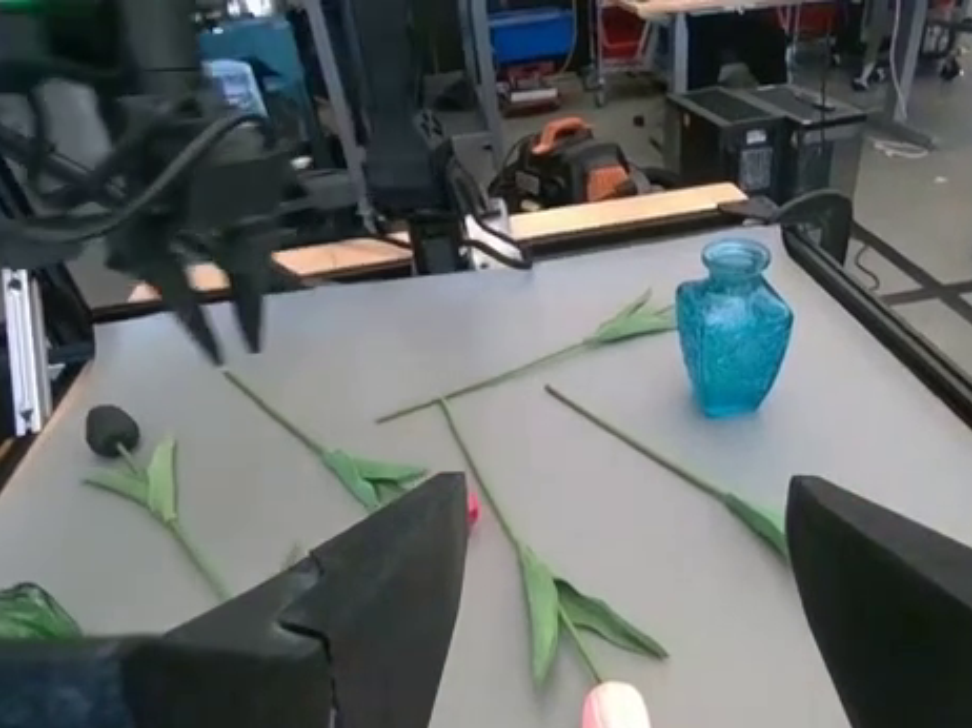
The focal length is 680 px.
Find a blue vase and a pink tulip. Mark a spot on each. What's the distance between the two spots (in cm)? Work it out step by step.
Blue vase: at (737, 316), depth ~ 46.1 cm
Pink tulip: at (615, 724), depth ~ 31.1 cm
Offset in the image plane ~ 22.2 cm
Depth offset = 46.1 - 31.1 = 15.0 cm
Distance = sqrt(offset in the image plane**2 + depth offset**2) = sqrt(22.2**2 + 15.0**2) = 26.8 cm
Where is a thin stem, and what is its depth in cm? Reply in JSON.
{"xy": [297, 432], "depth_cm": 53.6}
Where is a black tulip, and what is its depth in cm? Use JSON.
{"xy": [110, 423], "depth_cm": 53.1}
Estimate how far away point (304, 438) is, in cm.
53.0
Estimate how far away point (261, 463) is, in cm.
51.3
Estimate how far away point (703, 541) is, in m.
0.42
